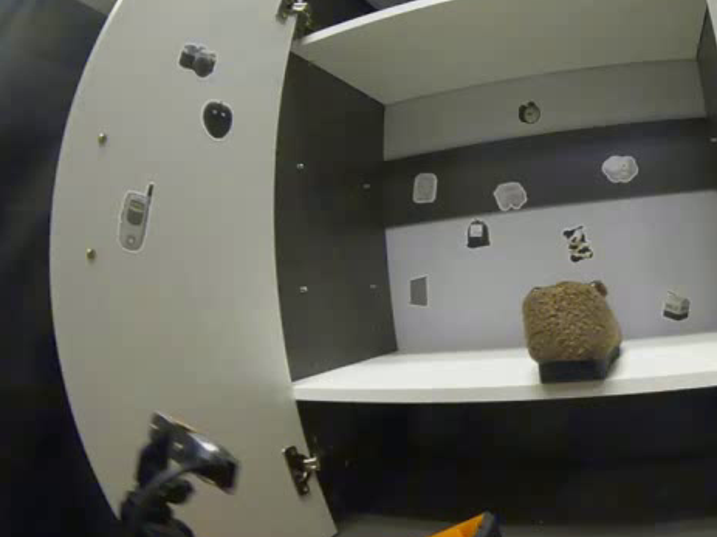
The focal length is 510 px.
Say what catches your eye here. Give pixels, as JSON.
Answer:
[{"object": "cabinet", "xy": [442, 375]}]

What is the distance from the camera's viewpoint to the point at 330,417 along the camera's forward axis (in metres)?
0.564

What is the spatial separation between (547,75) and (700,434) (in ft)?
2.080

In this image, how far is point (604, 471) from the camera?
0.526 metres

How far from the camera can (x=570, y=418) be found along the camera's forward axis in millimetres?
591

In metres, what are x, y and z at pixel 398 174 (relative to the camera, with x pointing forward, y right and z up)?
(0.769, 0.057, 0.165)

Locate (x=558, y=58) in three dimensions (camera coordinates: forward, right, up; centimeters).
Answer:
(57.8, 23.9, 33.0)

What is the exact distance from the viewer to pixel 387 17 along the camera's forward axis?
49.9 cm

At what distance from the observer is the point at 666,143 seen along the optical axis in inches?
22.06

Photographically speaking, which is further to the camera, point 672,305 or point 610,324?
point 672,305

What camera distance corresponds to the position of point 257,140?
51.2 cm

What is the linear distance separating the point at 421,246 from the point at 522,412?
31.3 centimetres

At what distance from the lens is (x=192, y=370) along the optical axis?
41.5 centimetres

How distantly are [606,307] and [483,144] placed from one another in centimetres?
41.3

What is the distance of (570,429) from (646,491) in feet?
0.525

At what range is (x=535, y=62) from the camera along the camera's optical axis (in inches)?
23.63

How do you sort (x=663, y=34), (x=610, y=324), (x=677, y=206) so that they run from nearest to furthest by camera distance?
1. (x=610, y=324)
2. (x=663, y=34)
3. (x=677, y=206)

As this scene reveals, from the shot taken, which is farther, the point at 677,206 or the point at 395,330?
the point at 395,330
